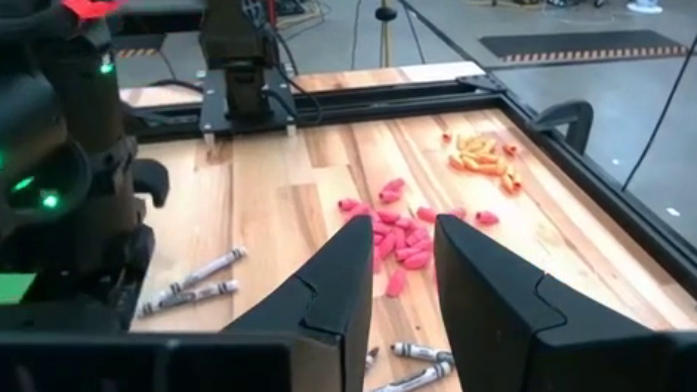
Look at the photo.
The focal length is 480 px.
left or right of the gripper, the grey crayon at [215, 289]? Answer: Left
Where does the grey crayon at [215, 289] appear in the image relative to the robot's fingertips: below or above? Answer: Below
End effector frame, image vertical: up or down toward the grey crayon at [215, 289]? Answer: Down
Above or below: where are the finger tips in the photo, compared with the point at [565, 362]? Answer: Above
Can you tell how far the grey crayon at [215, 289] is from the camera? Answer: 40.7 cm
